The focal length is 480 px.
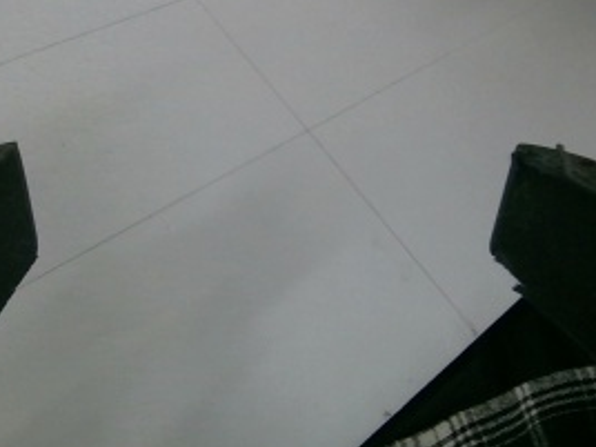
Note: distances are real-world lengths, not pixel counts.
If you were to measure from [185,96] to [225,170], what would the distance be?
4.0cm

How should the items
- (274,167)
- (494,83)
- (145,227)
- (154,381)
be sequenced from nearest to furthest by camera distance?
(154,381) → (145,227) → (274,167) → (494,83)

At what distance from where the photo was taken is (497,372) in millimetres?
197

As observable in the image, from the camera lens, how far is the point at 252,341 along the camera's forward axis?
0.172 m

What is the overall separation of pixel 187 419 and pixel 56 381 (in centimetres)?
4.4

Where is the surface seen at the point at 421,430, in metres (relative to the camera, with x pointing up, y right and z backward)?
(-0.073, 0.042, -0.180)

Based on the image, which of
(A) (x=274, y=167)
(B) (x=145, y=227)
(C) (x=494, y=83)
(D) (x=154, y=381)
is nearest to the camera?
(D) (x=154, y=381)

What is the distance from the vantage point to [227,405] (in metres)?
0.161

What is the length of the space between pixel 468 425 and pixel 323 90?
0.151m

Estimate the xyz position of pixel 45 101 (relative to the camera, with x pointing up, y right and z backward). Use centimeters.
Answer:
(5.1, -10.4, -18.6)

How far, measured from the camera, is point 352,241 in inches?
7.91

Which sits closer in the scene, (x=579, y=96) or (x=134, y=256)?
(x=134, y=256)

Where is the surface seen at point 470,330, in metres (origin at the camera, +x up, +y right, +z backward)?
(-0.041, 0.066, -0.200)

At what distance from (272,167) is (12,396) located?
127 mm

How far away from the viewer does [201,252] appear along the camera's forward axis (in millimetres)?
180

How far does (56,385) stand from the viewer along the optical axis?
14.7cm

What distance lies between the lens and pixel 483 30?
0.279 metres

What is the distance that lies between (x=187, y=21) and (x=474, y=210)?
0.159m

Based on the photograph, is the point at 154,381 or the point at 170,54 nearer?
the point at 154,381

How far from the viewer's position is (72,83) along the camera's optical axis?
0.632 ft

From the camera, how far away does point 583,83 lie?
0.282 metres

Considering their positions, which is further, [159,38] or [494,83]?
[494,83]
